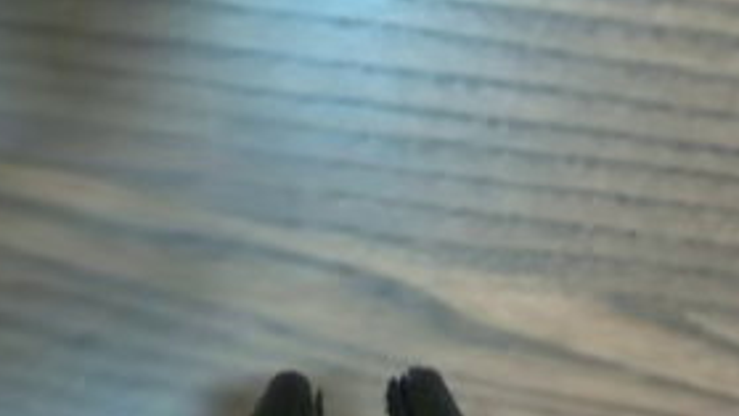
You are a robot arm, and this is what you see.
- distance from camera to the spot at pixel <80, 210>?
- 15.7 cm
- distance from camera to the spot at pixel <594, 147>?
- 18.0 cm
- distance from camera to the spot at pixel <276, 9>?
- 15.8 cm
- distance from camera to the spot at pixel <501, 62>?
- 17.1 cm
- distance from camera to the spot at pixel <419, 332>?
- 17.9 cm
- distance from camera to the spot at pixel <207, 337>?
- 16.8 cm
